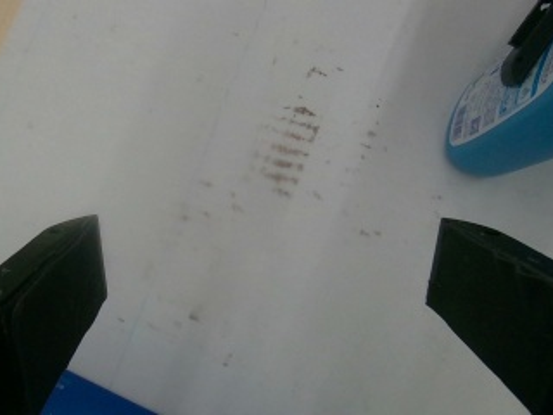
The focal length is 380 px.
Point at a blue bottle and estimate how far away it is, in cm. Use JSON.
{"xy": [522, 121], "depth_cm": 19.6}
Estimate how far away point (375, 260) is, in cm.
27.4
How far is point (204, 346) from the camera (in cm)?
27.7
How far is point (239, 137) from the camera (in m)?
0.29
